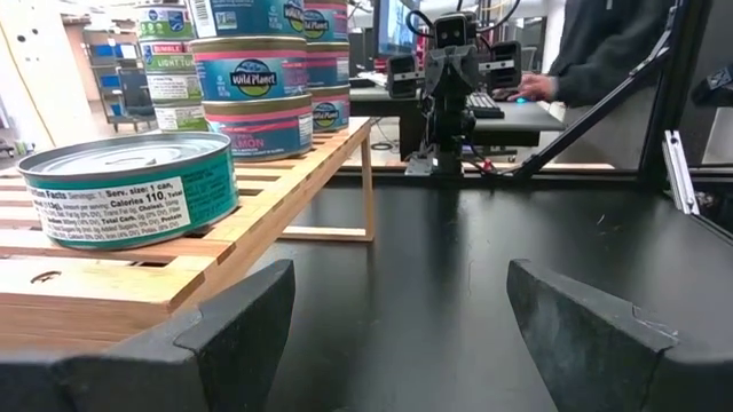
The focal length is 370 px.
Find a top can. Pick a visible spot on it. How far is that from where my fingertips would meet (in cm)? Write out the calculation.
Where the fingertips would meet: at (404, 274), depth ≈ 11.0 cm
Top can: at (247, 17), depth ≈ 24.7 cm
Ahead = object depth - fingertip depth = 24.7 - 11.0 = 13.7 cm
Right of the fingertips ≈ -9.2 cm
Down from the fingertips ≈ -14.8 cm
Total distance = √(ahead² + right² + down²) = √(13.7² + (-9.2)² + (-14.8)²) = 22.2 cm
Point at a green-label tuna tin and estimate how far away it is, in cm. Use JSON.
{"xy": [131, 190], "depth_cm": 14.5}
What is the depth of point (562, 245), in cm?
47.0
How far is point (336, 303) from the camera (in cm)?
38.5
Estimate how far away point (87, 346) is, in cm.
12.1
